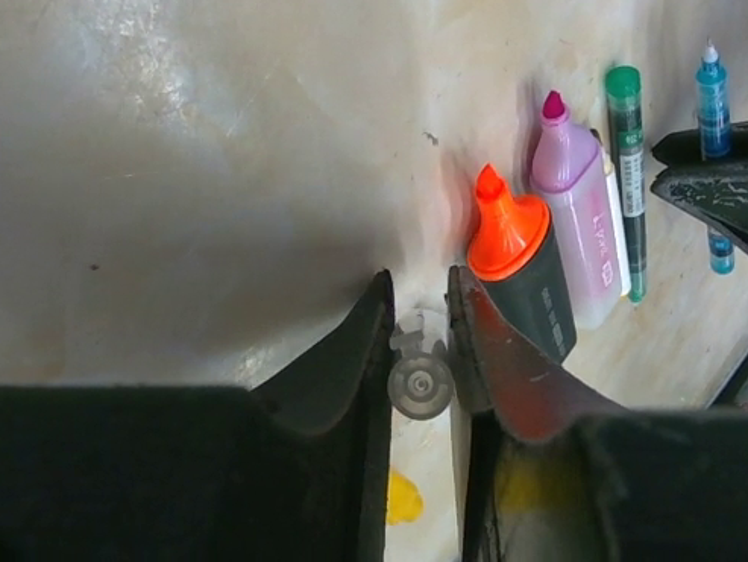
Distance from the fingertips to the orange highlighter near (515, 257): 2.7 cm.
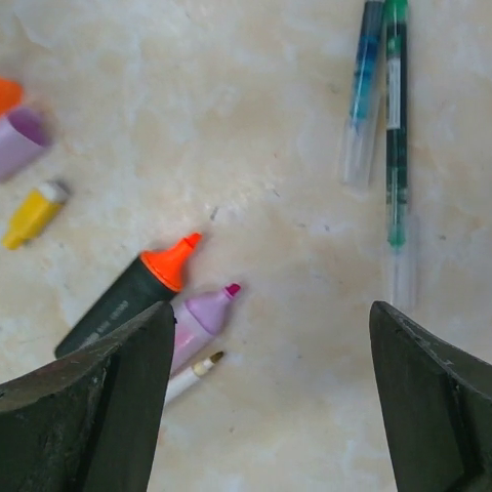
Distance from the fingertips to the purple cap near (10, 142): 15.9 cm.
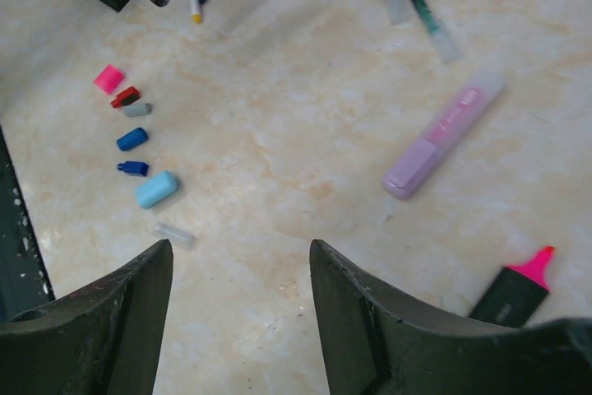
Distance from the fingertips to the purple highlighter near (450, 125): 20.6 cm.
